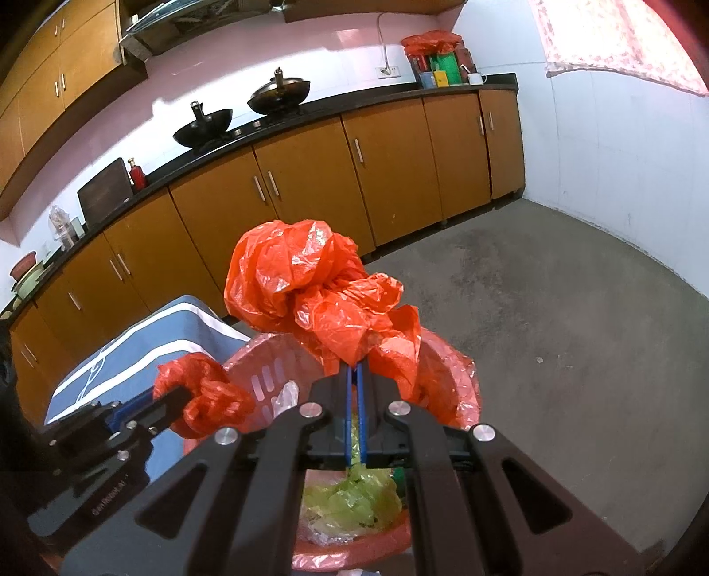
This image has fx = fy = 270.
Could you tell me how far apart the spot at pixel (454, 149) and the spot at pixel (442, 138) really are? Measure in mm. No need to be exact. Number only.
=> 100
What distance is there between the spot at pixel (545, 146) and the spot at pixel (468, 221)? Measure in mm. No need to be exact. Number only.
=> 713
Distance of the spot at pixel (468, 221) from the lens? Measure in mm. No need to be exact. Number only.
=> 1420
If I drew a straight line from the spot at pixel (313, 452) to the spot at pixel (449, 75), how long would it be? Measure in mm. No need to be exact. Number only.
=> 1921
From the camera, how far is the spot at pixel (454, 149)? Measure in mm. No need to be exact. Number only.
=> 1174
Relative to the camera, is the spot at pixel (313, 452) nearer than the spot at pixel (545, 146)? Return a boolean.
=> True
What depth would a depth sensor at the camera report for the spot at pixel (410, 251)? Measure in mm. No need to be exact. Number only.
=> 1328
